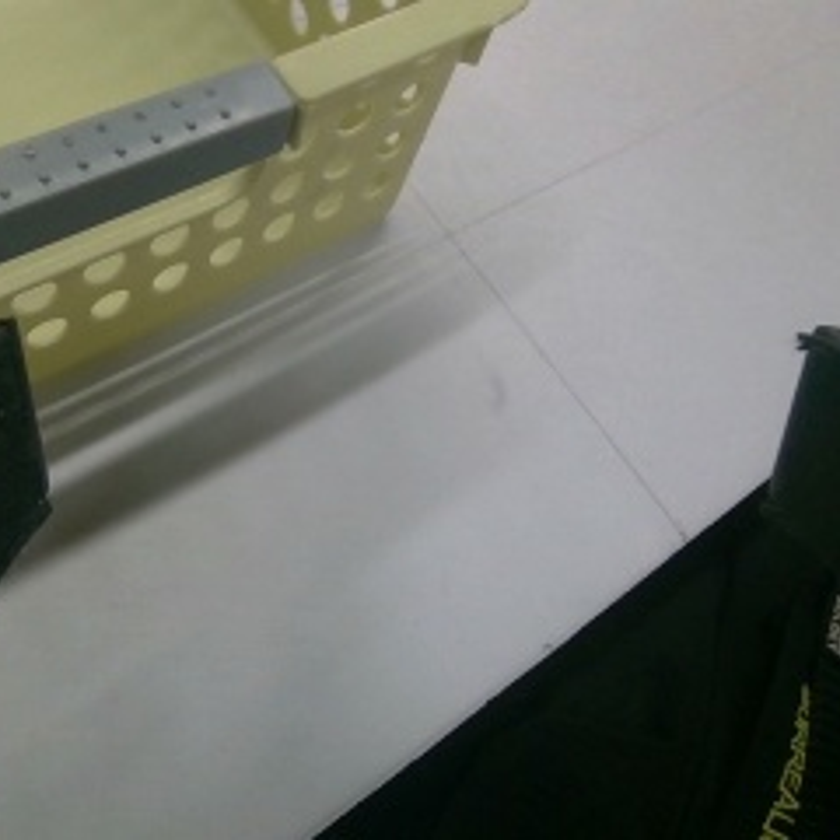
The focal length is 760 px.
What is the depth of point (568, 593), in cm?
18.8
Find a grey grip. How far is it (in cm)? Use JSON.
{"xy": [26, 187], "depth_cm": 11.1}
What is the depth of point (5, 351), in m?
0.08
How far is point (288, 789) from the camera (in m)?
0.16
